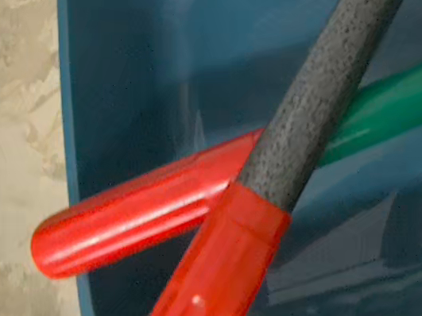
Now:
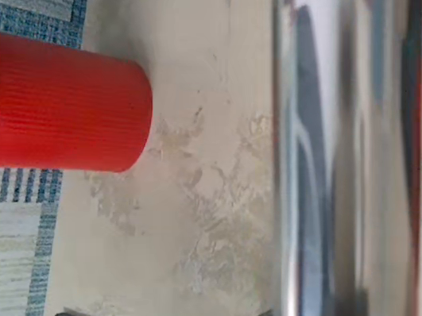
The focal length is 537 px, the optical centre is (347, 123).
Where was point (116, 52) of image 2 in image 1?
out of view
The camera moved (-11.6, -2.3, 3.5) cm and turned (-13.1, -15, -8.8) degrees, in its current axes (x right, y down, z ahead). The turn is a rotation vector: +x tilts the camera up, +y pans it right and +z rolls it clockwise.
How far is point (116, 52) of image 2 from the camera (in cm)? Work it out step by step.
Same point in image 1: out of view, so can't triangulate
Estimated depth ≈ 57.0 cm
